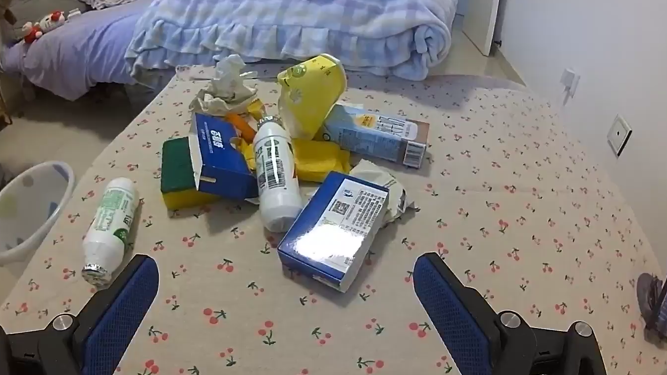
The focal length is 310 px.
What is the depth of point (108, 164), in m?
0.34
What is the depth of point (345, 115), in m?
0.35
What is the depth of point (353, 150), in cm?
33.9
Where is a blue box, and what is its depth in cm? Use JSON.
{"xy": [328, 242], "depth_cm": 22.1}
